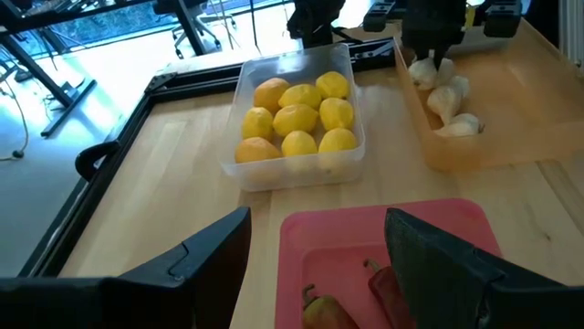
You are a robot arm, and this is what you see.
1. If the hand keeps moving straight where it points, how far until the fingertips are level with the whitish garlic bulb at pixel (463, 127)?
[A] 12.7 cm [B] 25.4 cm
B
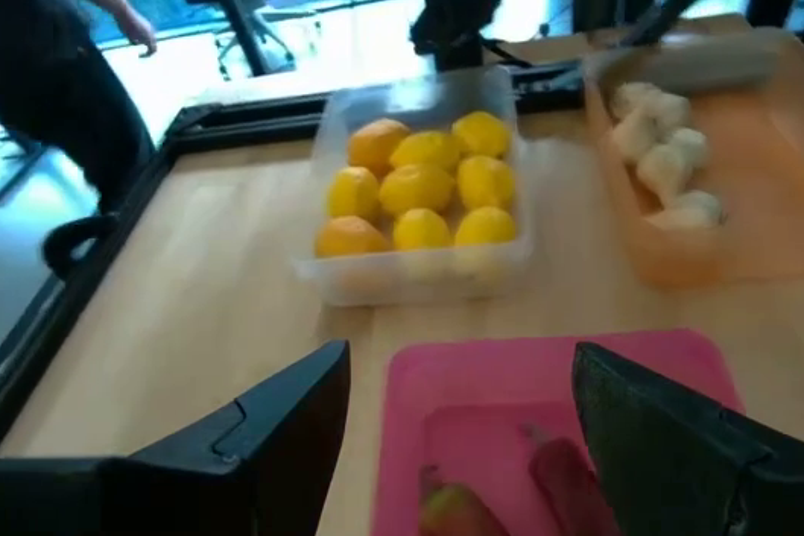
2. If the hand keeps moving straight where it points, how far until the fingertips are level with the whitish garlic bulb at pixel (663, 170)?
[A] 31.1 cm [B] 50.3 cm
A
